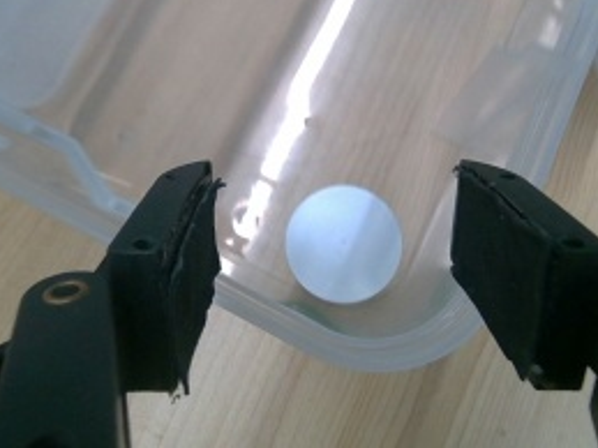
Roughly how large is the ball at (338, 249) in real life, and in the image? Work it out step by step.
Real size ≈ 5.2 cm
Edge pixels: (302, 286), (384, 204)
Apparent size = √((384 - 302)² + (286 - 204)²) = 116 px
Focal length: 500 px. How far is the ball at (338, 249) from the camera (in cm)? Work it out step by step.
Depth = focal length · real size / apparent size = 500 · 5.2 / 116 = 22.4 cm
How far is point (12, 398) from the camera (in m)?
0.049
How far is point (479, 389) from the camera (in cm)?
21.0
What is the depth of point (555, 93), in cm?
13.7
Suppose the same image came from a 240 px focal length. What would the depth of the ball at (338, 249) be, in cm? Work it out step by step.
Depth = focal length · real size / apparent size = 240 · 5.2 / 116 = 10.8 cm
